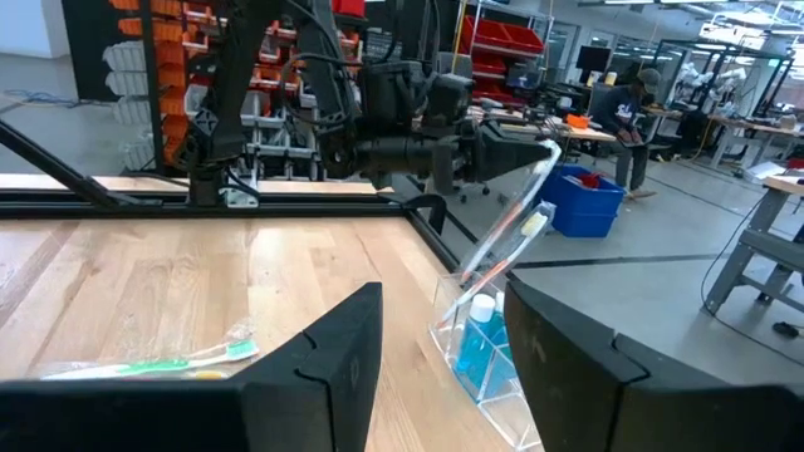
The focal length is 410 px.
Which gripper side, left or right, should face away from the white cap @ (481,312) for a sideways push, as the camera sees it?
left
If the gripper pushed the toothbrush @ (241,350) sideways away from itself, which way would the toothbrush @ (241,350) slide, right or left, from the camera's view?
left
